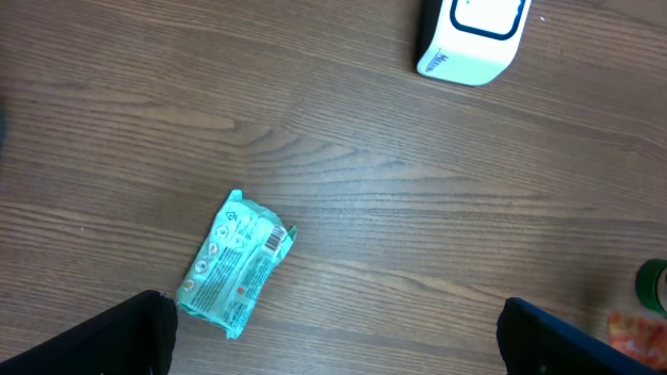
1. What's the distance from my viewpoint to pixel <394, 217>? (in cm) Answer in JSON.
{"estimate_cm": 37.9}
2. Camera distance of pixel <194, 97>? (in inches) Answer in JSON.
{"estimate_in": 13.8}
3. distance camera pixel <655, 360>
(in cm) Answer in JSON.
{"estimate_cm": 39.9}
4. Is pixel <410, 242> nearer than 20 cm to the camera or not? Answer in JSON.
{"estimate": false}
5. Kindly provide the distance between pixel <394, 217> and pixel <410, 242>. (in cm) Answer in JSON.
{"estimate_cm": 3.3}
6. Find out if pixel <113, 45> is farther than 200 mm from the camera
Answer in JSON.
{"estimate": true}
